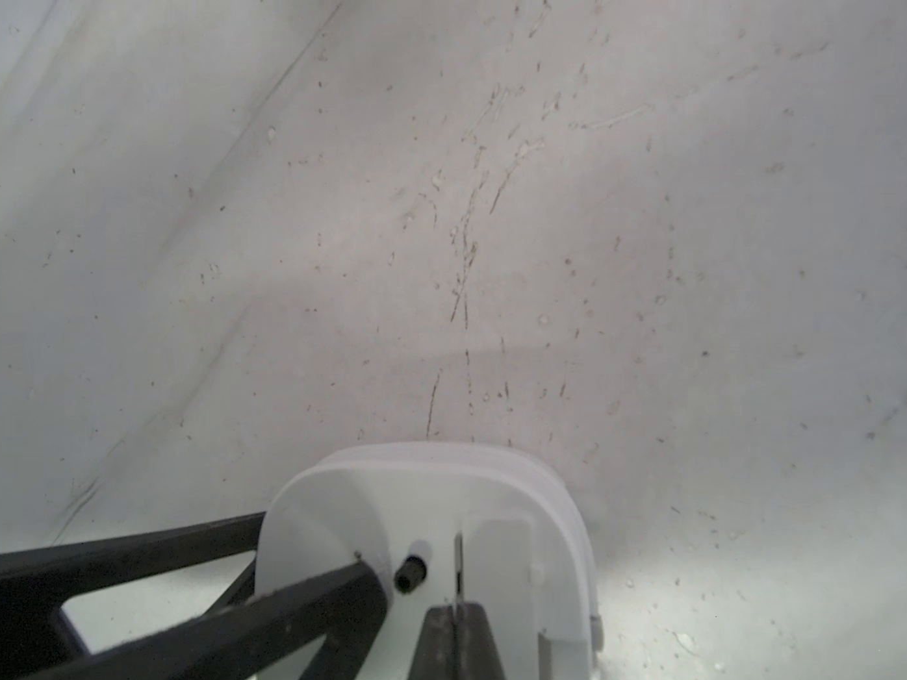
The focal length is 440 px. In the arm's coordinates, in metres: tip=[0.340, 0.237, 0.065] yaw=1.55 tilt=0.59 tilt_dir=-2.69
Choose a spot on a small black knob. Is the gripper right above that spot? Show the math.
Small black knob: at (409, 573)
Where the gripper would land: (497, 558)
Gap right in the image ≈ -0.012 m
Gap up in the image ≈ 0.009 m (measured parallel to the ground, though from here the point appears below the landing spot)
Image right, in the arm's axes = (cos(yaw), sin(yaw)) = (cos(1.55), sin(1.55)) = (0.021, 1.000)
Image up, in the arm's axes = (-sin(yaw), cos(yaw)) = (-1.000, 0.021)
Move = gap right × image right + gap up × image up = -0.012 × (0.021, 1.000) + 0.009 × (-1.000, 0.021) = (-0.009, -0.012) m
Goal = tip + move = (0.340, 0.237) + (-0.009, -0.012) = (0.331, 0.225) m
Length of the move = √((-0.009)² + (-0.012)²) = 0.015 m
Lined up (within 0.02 m)? 0.015 < 0.02, so yes
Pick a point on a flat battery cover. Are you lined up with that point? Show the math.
Flat battery cover: at (500, 560)
Where the gripper would land: (497, 558)
Gap right in the image ≈ 0.009 m
Gap up in the image ≈ 0.012 m
Image right, in the arm's axes = (cos(yaw), sin(yaw)) = (cos(1.55), sin(1.55)) = (0.021, 1.000)
Image up, in the arm's axes = (-sin(yaw), cos(yaw)) = (-1.000, 0.021)
Move = gap right × image right + gap up × image up = 0.009 × (0.021, 1.000) + 0.012 × (-1.000, 0.021) = (-0.012, 0.009) m
Goal = tip + move = (0.340, 0.237) + (-0.012, 0.009) = (0.328, 0.246) m
Length of the move = √((-0.012)² + 0.009²) = 0.015 m
Lined up (within 0.02 m)? 0.015 < 0.02, so yes
